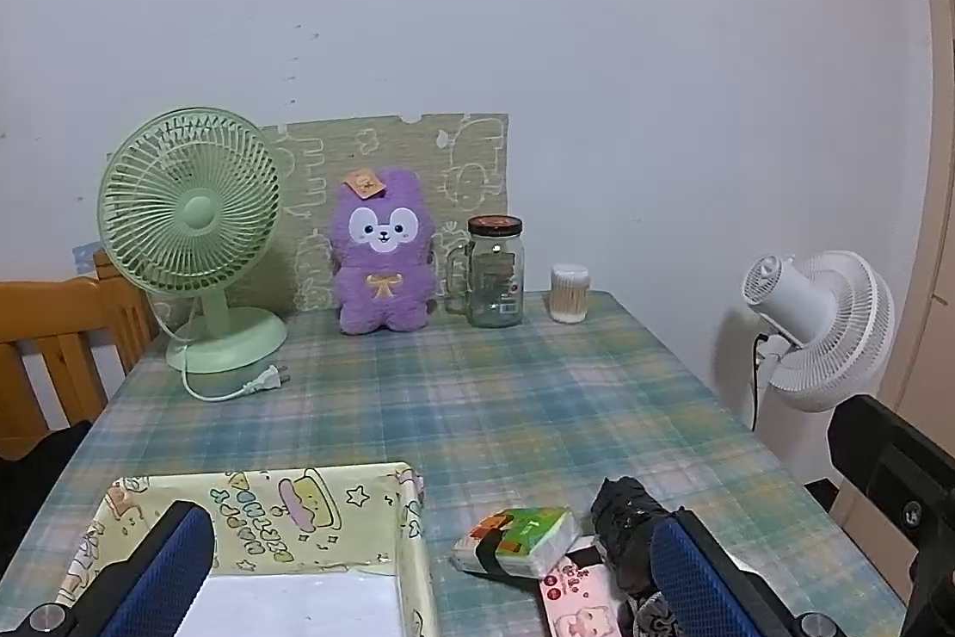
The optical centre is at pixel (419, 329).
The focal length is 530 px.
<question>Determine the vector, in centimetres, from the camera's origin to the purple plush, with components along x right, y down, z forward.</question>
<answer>(-6.0, -12.1, 68.1)</answer>
